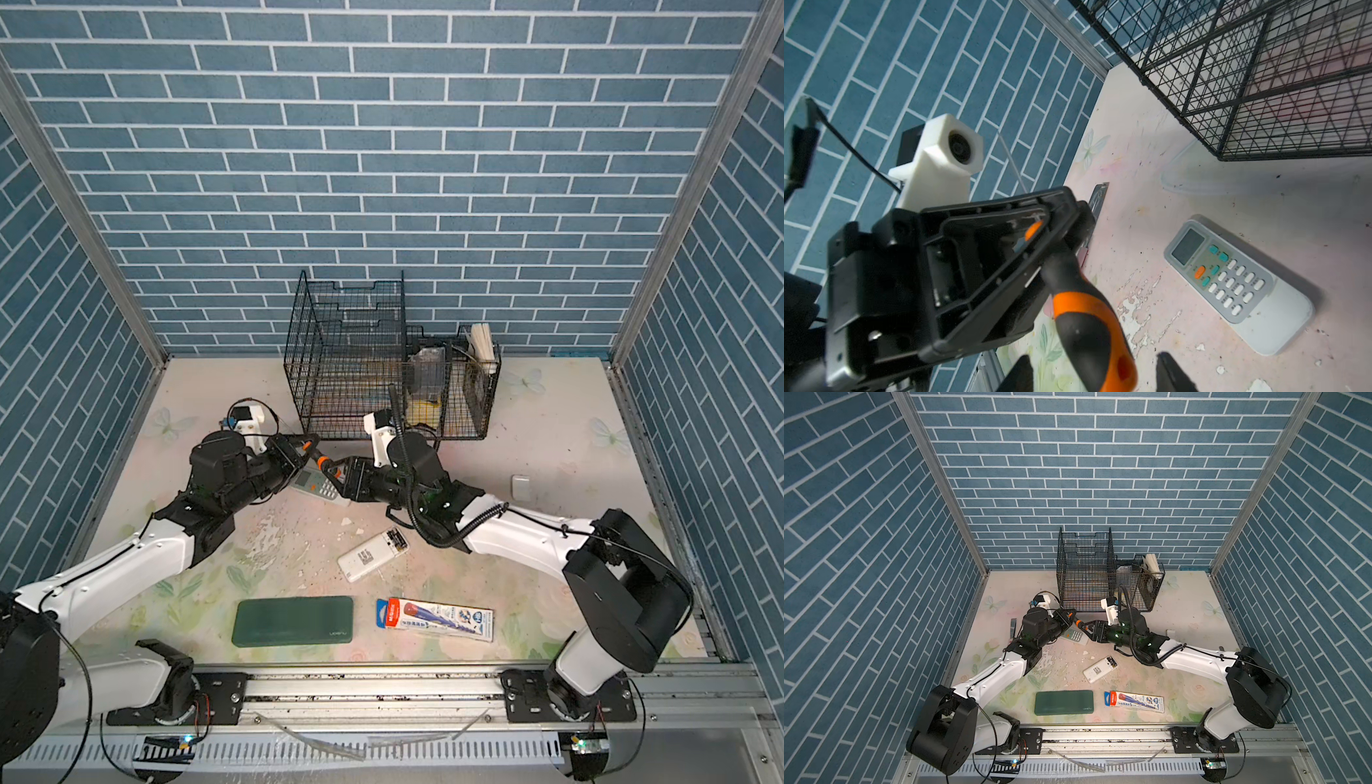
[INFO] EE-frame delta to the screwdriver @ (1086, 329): 0 mm left; 18 mm up; 0 mm forward
